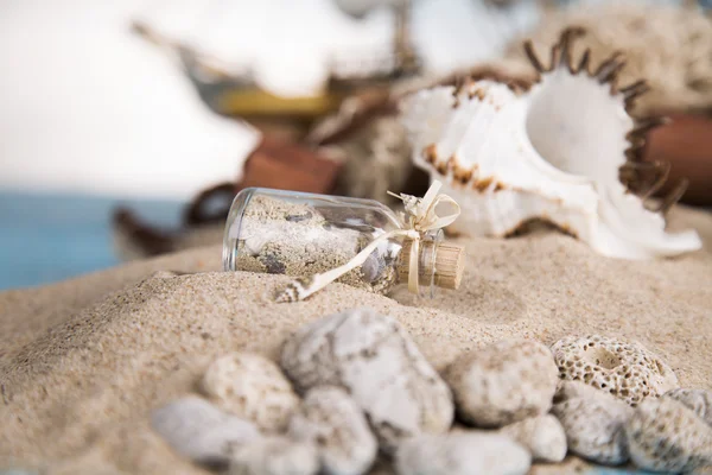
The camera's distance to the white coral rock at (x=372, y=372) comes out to 15.9 cm.
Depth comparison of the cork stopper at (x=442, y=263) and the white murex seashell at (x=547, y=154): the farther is the white murex seashell.
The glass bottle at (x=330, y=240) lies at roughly 20.6 cm from the camera.
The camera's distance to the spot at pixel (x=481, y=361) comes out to 16.7 cm.
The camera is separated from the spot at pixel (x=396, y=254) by 20.9 cm.
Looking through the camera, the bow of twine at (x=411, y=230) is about 20.6 cm away.
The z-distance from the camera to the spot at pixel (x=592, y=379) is 18.2 cm.
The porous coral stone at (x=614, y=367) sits 18.9 cm from the camera.
